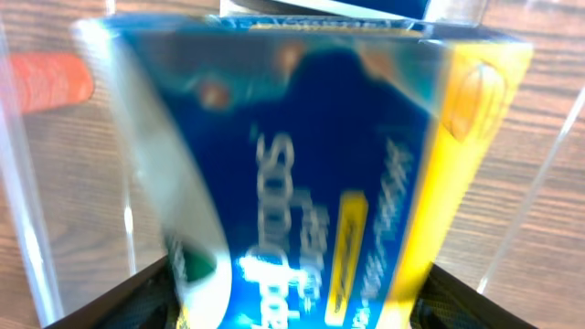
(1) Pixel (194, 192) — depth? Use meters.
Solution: ~0.063 m
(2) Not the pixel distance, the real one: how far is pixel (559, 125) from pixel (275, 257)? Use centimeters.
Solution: ~14.8 cm
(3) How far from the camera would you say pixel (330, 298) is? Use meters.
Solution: ~0.071 m
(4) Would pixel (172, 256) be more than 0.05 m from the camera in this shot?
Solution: Yes
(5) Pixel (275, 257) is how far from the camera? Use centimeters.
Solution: ~6.7 cm
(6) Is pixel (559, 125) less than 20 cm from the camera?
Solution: Yes
